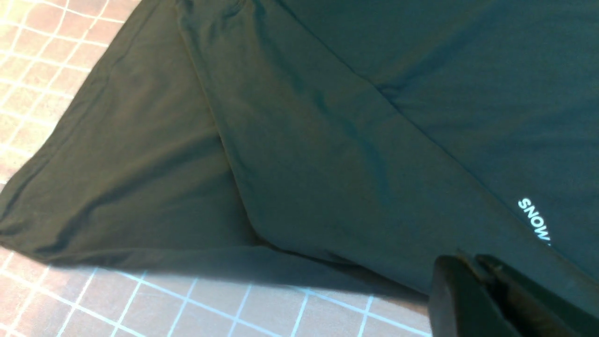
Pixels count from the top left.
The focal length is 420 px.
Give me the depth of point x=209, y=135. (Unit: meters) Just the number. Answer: 0.425
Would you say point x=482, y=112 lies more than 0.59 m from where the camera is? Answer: no
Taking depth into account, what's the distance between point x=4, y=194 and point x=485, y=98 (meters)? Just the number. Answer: 0.481
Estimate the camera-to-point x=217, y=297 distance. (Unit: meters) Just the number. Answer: 0.350
